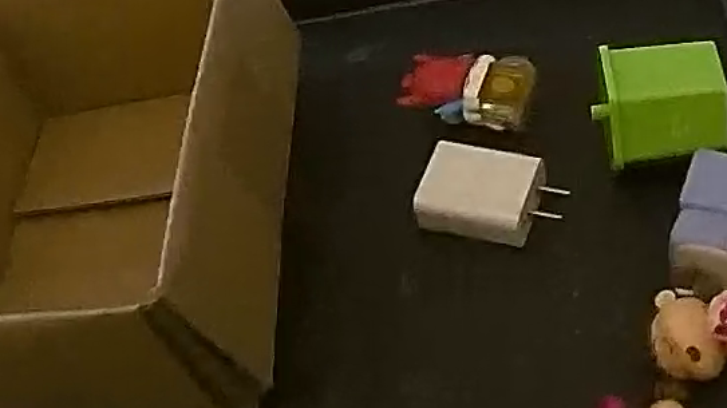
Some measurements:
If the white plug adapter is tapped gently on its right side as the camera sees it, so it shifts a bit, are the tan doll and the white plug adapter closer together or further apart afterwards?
Further apart

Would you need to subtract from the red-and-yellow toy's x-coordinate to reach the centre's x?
Yes

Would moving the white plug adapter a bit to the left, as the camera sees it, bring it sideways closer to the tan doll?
No

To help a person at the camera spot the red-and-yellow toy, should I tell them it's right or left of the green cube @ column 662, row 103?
Left

